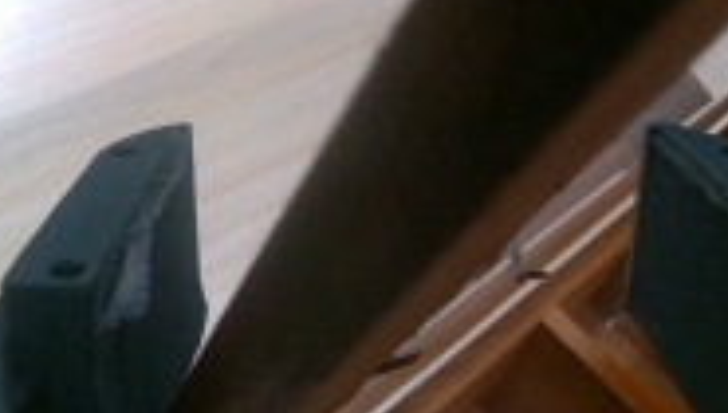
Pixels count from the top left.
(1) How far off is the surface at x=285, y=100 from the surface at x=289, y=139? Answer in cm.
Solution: Close to 2.0 cm.
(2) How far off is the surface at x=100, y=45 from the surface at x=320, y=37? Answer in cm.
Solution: Close to 9.0 cm.
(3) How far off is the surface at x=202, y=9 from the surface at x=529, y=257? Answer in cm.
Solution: Close to 17.8 cm.
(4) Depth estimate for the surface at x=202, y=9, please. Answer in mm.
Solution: Roughly 342 mm.
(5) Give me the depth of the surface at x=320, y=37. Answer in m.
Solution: Maybe 0.352 m.
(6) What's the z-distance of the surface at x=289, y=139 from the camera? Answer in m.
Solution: Close to 0.311 m.
